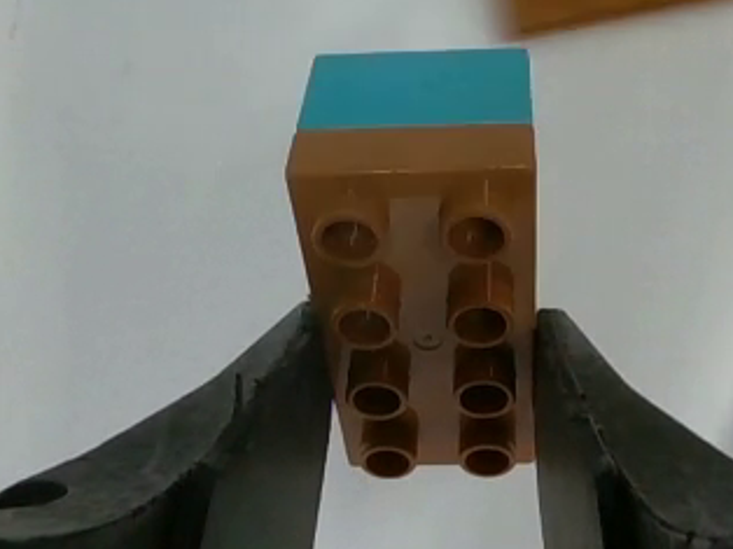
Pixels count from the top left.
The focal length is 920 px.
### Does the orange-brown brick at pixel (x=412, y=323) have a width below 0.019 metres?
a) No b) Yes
a

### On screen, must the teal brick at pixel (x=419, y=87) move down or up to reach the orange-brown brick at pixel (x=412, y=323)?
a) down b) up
a

